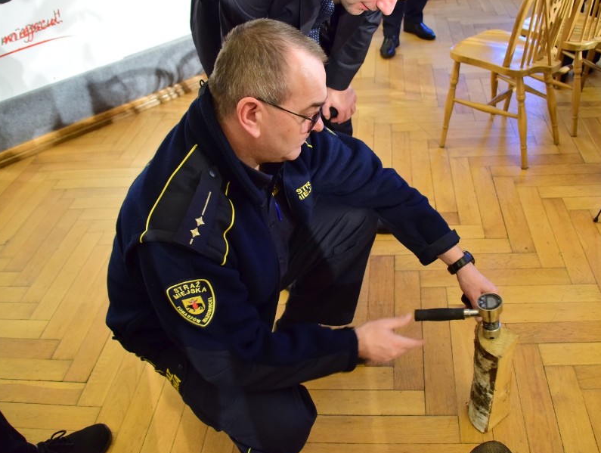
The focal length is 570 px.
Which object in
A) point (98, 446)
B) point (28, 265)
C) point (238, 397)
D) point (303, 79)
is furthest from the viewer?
point (28, 265)

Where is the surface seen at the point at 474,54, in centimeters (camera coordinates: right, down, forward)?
(81, -80, 266)

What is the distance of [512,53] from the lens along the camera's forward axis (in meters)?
2.50

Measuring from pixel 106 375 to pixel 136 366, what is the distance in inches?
4.1

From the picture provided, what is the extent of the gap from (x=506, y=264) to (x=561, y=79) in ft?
5.62

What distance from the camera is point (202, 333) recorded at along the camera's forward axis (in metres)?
1.28

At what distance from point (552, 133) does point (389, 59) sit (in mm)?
1392

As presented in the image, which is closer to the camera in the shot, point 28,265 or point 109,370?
point 109,370

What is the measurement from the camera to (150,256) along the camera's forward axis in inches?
48.5

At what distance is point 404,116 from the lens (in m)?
3.22

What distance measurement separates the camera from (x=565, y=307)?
2027mm

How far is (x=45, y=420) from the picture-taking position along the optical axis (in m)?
1.90

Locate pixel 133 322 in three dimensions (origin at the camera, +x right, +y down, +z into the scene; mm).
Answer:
(-429, 247, 1465)

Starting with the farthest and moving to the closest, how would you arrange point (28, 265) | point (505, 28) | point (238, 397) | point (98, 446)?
point (505, 28), point (28, 265), point (98, 446), point (238, 397)

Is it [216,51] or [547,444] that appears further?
[216,51]

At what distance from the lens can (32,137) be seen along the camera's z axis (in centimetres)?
329

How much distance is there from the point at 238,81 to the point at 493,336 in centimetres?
87

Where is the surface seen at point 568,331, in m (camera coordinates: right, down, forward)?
(0.91, 0.36, 1.94)

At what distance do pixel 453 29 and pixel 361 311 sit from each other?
283 centimetres

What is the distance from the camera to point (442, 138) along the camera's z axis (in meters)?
2.90

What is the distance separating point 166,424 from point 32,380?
1.86 feet

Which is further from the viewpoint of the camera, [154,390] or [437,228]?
[154,390]

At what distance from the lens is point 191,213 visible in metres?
1.25
